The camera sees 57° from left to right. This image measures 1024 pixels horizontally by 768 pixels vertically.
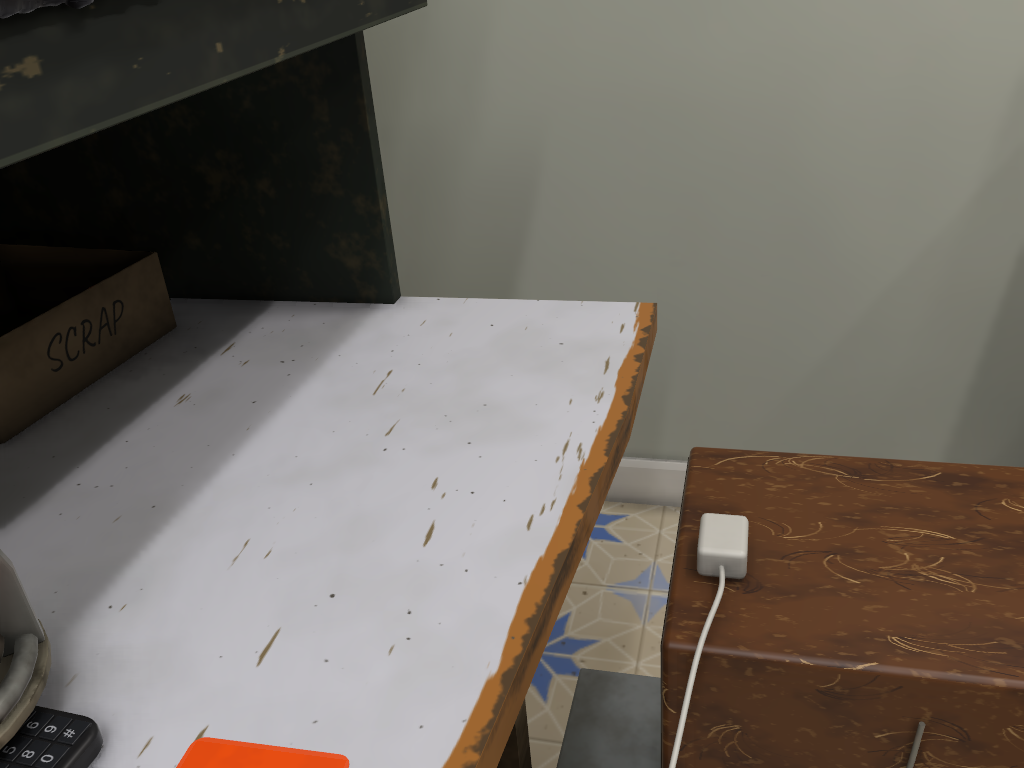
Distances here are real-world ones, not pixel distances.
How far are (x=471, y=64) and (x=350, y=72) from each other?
0.84 metres

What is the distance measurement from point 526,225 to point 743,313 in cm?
40.8

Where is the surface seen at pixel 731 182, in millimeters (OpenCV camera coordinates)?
(358, -328, 1520)

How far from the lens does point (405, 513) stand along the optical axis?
1.794 feet

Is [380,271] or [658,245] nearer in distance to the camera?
[380,271]

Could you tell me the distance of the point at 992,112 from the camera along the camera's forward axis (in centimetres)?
138.0

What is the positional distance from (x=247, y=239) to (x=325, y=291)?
83 mm

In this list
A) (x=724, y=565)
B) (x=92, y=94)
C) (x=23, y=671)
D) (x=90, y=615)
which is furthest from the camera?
(x=724, y=565)

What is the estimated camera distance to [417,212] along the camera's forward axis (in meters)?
1.68

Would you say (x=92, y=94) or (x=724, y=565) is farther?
(x=724, y=565)

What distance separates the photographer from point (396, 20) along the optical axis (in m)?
1.52

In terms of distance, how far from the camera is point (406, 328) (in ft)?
2.56

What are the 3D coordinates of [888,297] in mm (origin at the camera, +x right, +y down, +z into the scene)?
(625, -143, 1548)

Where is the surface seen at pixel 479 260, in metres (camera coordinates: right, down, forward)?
(-0.059, -0.224, 1.695)

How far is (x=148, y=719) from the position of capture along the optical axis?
422 millimetres

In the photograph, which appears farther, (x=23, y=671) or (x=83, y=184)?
(x=83, y=184)

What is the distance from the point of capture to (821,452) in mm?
1714

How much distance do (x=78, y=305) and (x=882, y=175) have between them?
3.959 feet

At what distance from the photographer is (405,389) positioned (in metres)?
0.68

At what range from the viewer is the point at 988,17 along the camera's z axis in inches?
52.10

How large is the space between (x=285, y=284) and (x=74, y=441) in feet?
0.83

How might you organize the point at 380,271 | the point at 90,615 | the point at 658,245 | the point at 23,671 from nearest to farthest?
the point at 23,671 < the point at 90,615 < the point at 380,271 < the point at 658,245

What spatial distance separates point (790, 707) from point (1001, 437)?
1189mm
